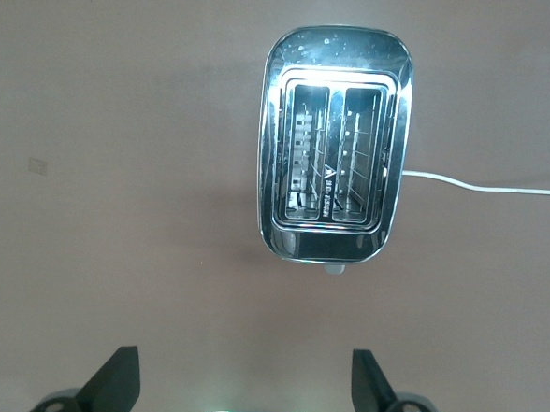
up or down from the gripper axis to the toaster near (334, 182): up
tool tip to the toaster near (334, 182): 26.3 cm
